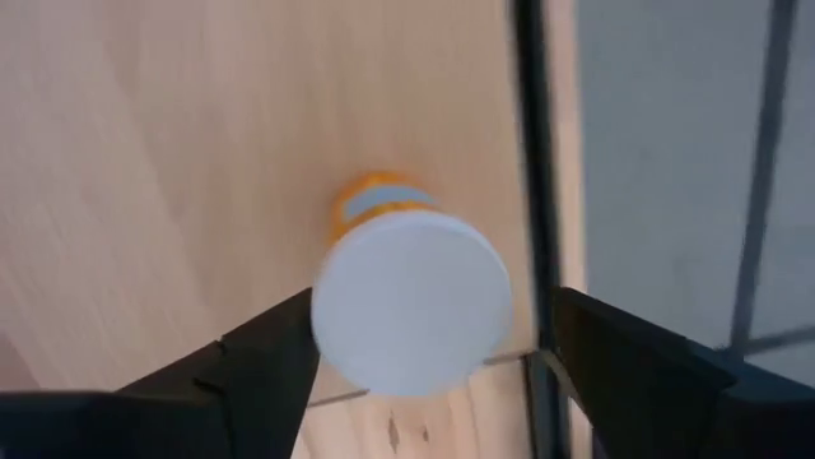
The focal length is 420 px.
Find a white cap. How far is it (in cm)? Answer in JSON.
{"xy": [411, 301], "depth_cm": 9.6}
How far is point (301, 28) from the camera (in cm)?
13.2
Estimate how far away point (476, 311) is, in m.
0.098
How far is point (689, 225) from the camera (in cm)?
117.4
